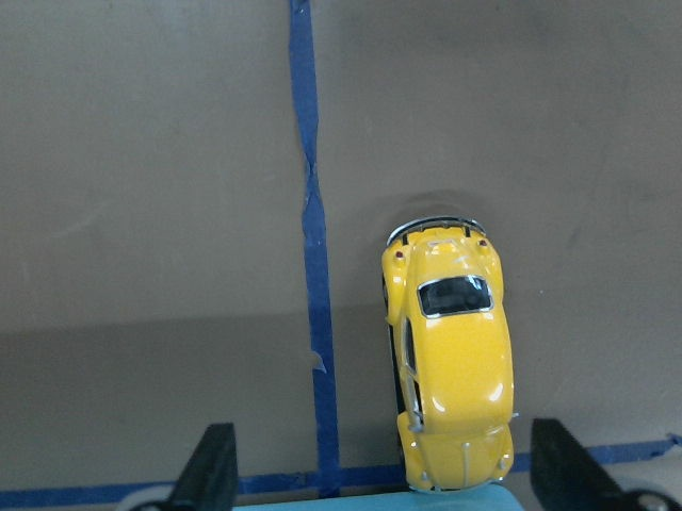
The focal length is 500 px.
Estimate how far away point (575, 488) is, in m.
0.117
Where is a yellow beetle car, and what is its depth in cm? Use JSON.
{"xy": [443, 287], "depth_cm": 18.6}
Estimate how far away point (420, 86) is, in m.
0.205
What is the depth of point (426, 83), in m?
0.205
